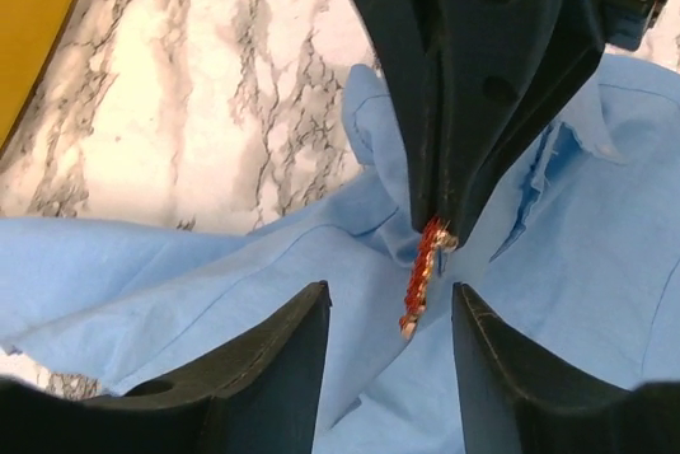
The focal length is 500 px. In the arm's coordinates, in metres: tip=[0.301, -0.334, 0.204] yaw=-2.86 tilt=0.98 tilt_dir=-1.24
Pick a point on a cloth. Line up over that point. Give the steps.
Cloth: pixel (642, 242)
Where the gripper would land: (401, 292)
Gap right in the picture: about 0.143 m
Gap up in the picture: about 0.029 m
Picture right, in the arm's axes = (cos(yaw), sin(yaw)) = (cos(-2.86), sin(-2.86)) = (-0.961, -0.278)
Picture up, in the arm's axes = (-sin(yaw), cos(yaw)) = (0.278, -0.961)
Move = gap right * picture right + gap up * picture up = 0.143 * (-0.961, -0.278) + 0.029 * (0.278, -0.961) = (-0.129, -0.068) m
New position = tip + move = (0.301, -0.334) + (-0.129, -0.068) = (0.172, -0.402) m
Distance to move = sqrt((-0.129)^2 + (-0.068)^2) = 0.146 m
Lined up before moving (within 0.02 m)? 0.146 >= 0.02, so no
